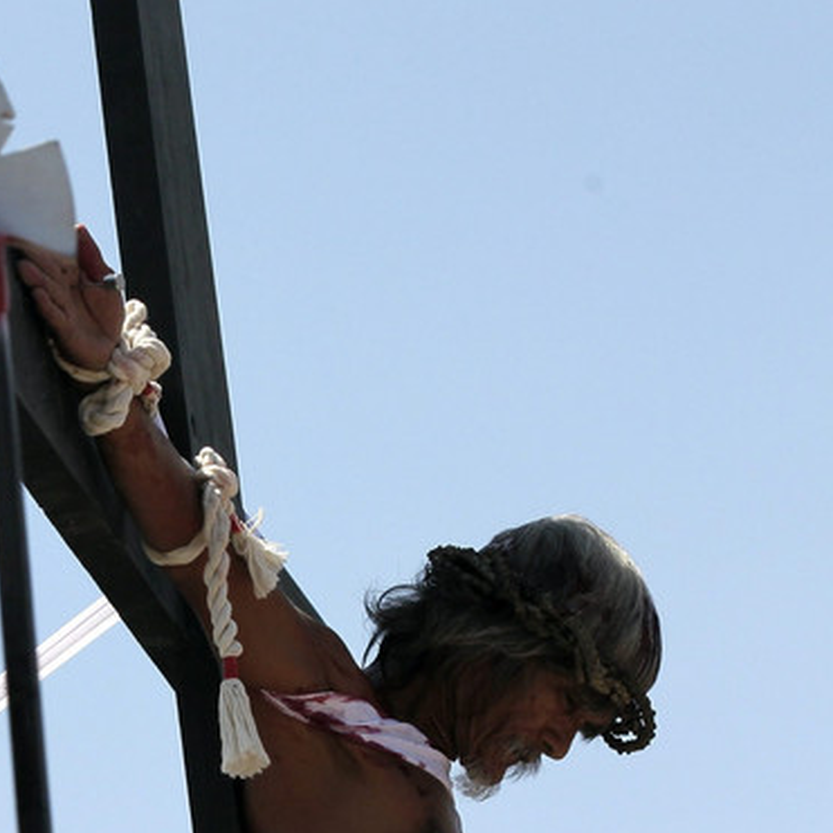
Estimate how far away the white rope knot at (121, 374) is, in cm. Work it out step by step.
Edge pixels: (138, 299), (89, 436)
Actual span ≈ 20.6 cm
Span in pixels = √((138 - 89)² + (436 - 299)²) = 145 px
Focal length ≈ 6180 px
Depth = focal length × actual span / span in pixels = 6180 × 20.6 / 145 = 878.0 cm
